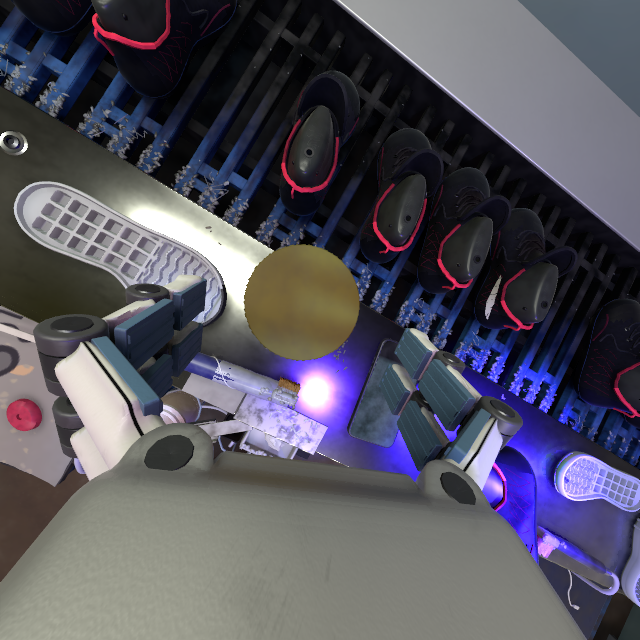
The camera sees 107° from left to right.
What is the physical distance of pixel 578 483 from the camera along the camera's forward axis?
42.0cm

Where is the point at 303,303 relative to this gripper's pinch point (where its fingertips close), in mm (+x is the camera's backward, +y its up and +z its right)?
(-36, 24, -3)

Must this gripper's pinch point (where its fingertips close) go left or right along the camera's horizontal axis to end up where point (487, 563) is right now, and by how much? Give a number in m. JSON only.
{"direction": "right", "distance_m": 0.039}

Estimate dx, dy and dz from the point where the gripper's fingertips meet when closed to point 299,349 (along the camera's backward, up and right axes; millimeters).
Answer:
(-37, -12, -6)

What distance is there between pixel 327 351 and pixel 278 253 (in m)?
0.086

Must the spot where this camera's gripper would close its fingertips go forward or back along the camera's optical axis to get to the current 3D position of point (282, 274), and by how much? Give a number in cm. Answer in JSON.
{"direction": "forward", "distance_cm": 3.3}

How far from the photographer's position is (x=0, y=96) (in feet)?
0.896

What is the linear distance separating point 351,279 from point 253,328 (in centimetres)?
8.6

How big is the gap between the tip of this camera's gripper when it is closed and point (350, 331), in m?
0.056

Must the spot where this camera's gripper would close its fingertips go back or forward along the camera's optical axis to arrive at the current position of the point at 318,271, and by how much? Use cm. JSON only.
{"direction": "forward", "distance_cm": 3.7}

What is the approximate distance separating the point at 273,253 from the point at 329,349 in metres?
0.087

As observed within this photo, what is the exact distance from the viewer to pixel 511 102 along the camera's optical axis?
15.00 inches

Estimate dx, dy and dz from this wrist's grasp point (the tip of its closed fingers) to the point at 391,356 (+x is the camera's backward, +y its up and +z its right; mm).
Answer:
(-203, -43, 117)

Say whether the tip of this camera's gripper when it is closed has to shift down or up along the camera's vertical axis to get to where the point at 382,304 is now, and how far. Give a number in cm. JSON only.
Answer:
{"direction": "up", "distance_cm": 3.7}

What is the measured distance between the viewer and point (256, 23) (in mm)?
357

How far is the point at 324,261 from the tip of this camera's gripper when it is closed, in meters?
0.070

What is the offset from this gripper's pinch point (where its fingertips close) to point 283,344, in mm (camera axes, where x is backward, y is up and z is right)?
(-35, -8, -18)

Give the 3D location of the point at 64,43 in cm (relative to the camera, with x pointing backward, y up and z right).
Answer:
(-30.9, 36.4, -33.6)

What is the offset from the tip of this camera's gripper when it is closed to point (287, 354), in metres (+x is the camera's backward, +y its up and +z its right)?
(-0.035, -0.015, -0.015)

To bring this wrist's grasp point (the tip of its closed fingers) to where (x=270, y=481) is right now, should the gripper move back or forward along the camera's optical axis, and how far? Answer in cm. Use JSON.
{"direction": "back", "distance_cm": 10.4}
